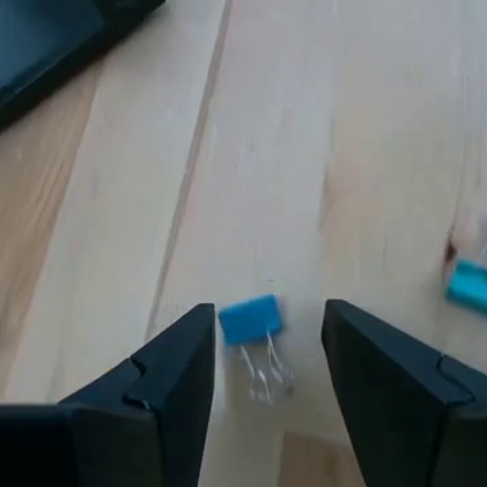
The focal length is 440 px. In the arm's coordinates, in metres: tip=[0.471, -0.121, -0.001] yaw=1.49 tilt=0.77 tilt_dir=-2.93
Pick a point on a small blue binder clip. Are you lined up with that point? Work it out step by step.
Small blue binder clip: pixel (250, 322)
Spot straight below the gripper: (273, 323)
Offset right in the image: about -0.005 m
Offset up in the image: about 0.000 m
Image right, in the arm's axes = (cos(yaw), sin(yaw)) = (cos(1.49), sin(1.49)) = (0.081, 0.997)
Image up, in the arm's axes = (-sin(yaw), cos(yaw)) = (-0.997, 0.081)
Move = offset right * image right + offset up * image up = -0.005 * (0.081, 0.997) + 0.000 * (-0.997, 0.081) = (0.000, -0.005) m
Target = tip + move = (0.471, -0.121) + (0.000, -0.005) = (0.471, -0.126) m
Length of the move = sqrt(0.000^2 + (-0.005)^2) = 0.005 m
Lined up (within 0.02 m)? 0.005 < 0.02, so yes
